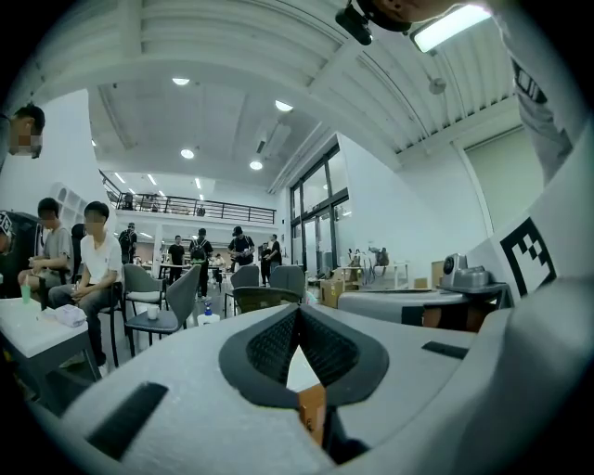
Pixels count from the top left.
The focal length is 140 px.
* **pixel (353, 194)-to-pixel (200, 207) depth gap:** 2.07 m.
* **foreground pick, pixel (416, 201) vs pixel (262, 142):** Pixel (416, 201).
* **pixel (267, 185) distance from viewpoint:** 6.68 m.
* **deeper of pixel (202, 308) and pixel (187, 130):** Pixel (187, 130).
* **dist pixel (200, 207) to pixel (202, 308):** 4.56 m.
